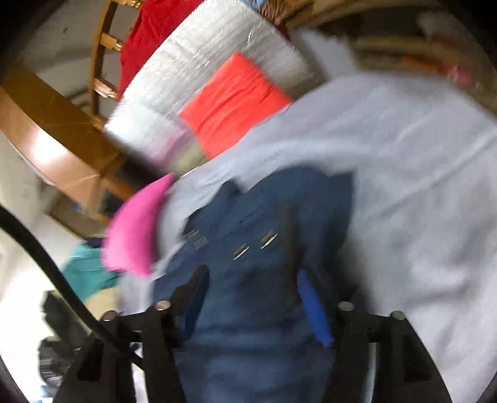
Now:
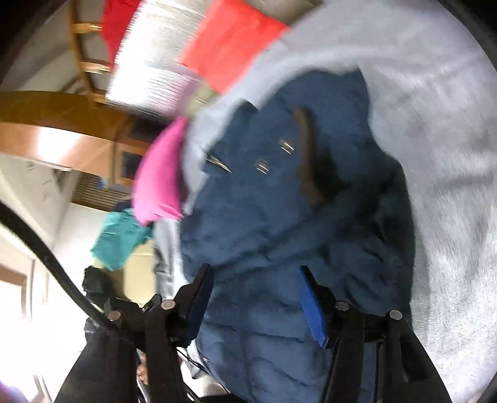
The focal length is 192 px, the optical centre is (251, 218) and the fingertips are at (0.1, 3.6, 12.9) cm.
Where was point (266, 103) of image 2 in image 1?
[252, 187]
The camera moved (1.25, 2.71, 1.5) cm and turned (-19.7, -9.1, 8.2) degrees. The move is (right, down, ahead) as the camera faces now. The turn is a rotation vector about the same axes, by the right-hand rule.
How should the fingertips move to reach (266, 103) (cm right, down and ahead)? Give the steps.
Match in image 1: (252, 187)
Lens distortion: too large to triangulate
Depth by eye: about 26.6 cm
Right of the camera: about 2.3 cm
Down from the camera: about -18.5 cm
Offset = (right, down, depth) - fingertips = (2.3, -18.5, 26.6) - (0.1, 3.6, 12.9) = (2.2, -22.1, 13.7) cm
Is that point where the fingertips would close? no
